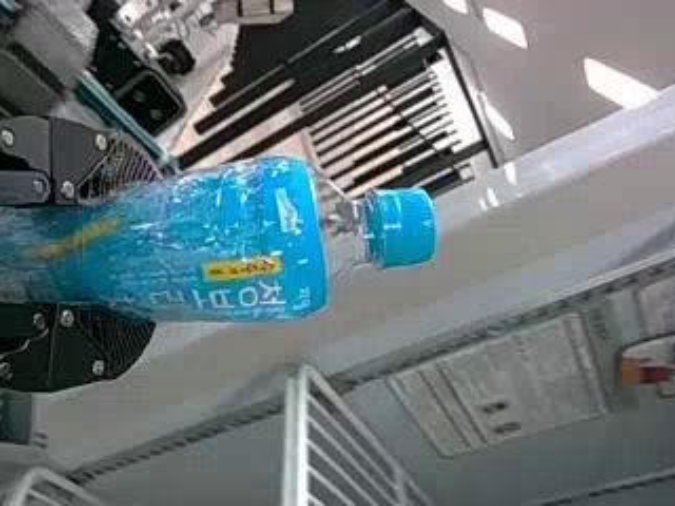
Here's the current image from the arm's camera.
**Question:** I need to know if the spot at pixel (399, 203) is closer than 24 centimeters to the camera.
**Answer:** yes

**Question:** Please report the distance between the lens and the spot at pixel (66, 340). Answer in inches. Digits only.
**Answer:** 4.7

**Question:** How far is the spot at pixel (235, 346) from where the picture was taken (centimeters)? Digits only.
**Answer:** 32.7

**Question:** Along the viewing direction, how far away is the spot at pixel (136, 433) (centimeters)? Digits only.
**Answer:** 38.2

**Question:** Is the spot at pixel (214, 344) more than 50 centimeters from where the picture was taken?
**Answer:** no

